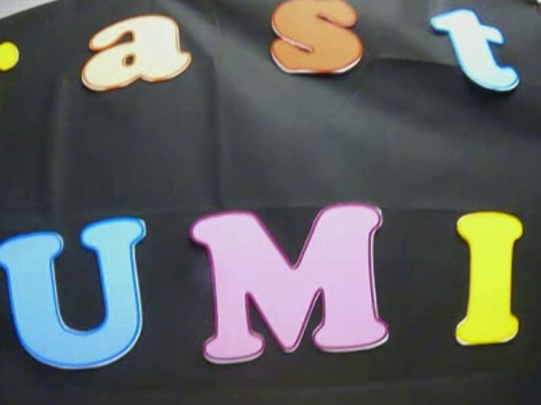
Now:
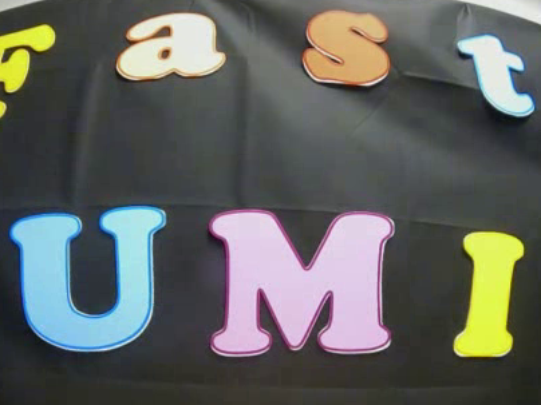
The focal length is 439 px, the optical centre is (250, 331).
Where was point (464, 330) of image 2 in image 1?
[465, 318]
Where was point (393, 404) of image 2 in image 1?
[397, 399]
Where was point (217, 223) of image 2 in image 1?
[198, 229]
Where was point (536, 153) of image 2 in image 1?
[525, 127]
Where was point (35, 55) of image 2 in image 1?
[1, 74]
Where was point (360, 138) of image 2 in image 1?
[338, 127]
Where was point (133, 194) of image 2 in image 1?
[111, 206]
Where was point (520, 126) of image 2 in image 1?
[505, 100]
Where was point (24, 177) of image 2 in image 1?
[3, 198]
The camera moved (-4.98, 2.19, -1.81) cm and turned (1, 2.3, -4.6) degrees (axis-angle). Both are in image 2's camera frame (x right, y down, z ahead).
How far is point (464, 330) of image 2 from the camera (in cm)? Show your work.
Match in image 1: (465, 318)
Lens distortion: too large to triangulate
Estimated depth ≈ 87.7 cm
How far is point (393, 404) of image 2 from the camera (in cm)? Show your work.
Match in image 1: (397, 399)
Lens distortion: too large to triangulate
Estimated depth ≈ 88.8 cm
